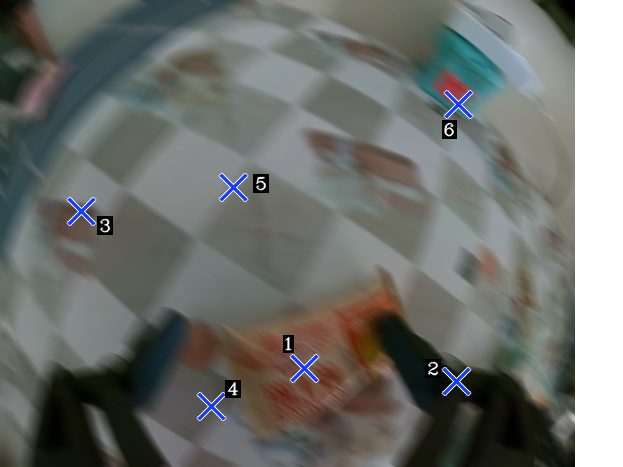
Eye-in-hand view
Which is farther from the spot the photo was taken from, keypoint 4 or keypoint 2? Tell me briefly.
Keypoint 4 is the farther one.

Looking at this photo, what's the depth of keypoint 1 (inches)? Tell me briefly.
It's about 3.8 inches away.

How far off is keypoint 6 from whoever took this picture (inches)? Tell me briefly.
It's roughly 7.4 inches from the lens.

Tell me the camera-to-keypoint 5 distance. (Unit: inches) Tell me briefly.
About 5.7 inches from the camera.

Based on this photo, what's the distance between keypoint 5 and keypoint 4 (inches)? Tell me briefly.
Estimated: 5.4 inches.

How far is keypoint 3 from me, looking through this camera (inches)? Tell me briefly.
It's 4.9 inches away.

